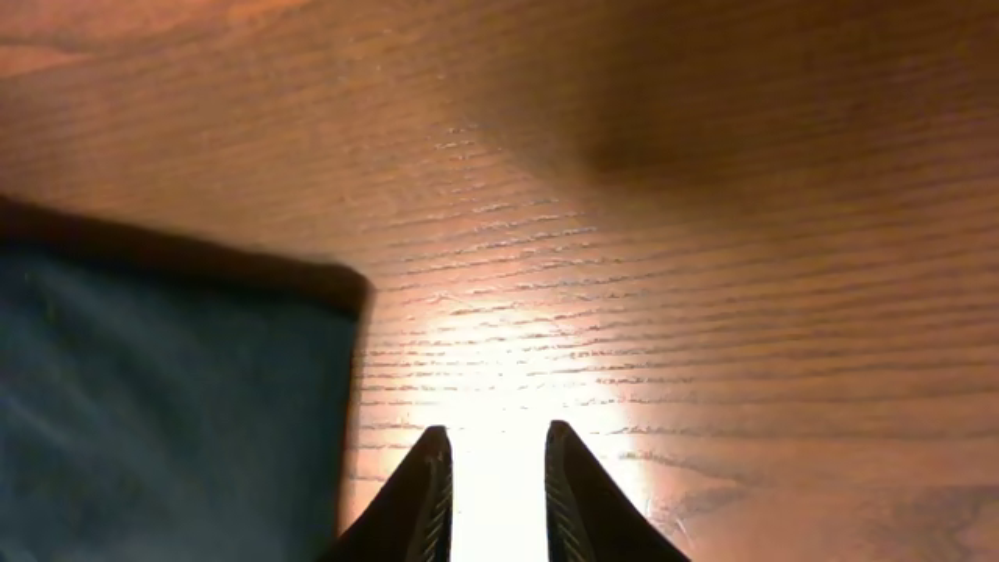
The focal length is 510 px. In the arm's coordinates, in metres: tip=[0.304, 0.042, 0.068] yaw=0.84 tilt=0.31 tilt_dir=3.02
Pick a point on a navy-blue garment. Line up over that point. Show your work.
Navy-blue garment: at (175, 380)
Spot straight below the gripper: (538, 340)
Gap right in the image ≈ -0.145 m
Gap up in the image ≈ -0.025 m
Image right, in the arm's axes = (cos(yaw), sin(yaw)) = (cos(0.84), sin(0.84)) = (0.667, 0.745)
Image up, in the arm's axes = (-sin(yaw), cos(yaw)) = (-0.745, 0.667)
Move = gap right * image right + gap up * image up = -0.145 * (0.667, 0.745) + (-0.025) * (-0.745, 0.667) = (-0.078, -0.125) m
New position = tip + move = (0.304, 0.042) + (-0.078, -0.125) = (0.226, -0.083) m
Length of the move = sqrt((-0.078)^2 + (-0.125)^2) = 0.147 m
Lined up to begin with (within 0.02 m)? 0.147 >= 0.02, so no
